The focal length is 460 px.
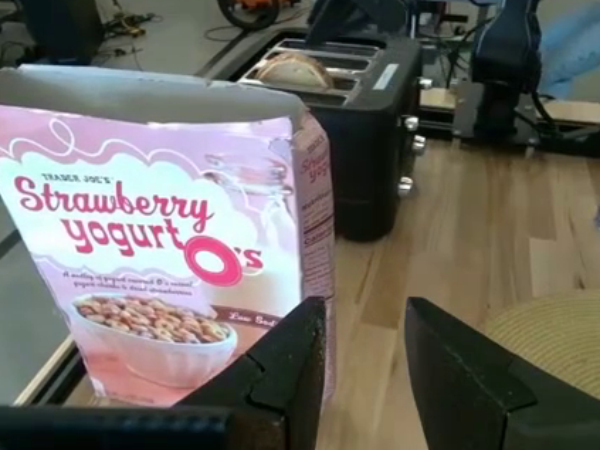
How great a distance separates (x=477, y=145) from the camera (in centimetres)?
70.5

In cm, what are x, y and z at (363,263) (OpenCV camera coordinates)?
(7.5, 4.4, 52.8)

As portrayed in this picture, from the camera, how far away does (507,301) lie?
0.472 metres

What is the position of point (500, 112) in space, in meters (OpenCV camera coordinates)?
(0.297, -0.166, 0.666)

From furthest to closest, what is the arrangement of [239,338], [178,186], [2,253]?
[2,253] → [239,338] → [178,186]

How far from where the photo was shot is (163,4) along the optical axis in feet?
14.568

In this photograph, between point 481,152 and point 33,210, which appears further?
point 481,152

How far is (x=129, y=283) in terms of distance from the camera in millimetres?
319

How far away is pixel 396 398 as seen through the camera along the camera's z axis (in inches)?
15.69

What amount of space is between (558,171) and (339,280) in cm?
38.1

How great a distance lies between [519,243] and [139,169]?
45.6 cm

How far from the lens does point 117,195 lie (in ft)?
0.870

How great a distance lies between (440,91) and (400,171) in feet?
1.191

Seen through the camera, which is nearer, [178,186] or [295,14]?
[178,186]

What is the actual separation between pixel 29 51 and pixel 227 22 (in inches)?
60.25

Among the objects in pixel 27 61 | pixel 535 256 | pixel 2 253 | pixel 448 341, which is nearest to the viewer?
pixel 448 341

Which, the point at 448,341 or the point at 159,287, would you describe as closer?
the point at 448,341

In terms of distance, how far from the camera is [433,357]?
0.272 ft

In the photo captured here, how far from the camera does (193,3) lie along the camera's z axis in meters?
4.465

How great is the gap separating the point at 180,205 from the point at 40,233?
4.49 inches

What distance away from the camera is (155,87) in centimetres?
25.1

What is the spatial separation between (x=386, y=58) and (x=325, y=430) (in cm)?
42.5

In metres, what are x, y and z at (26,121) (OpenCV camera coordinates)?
(-0.140, -0.053, 0.245)
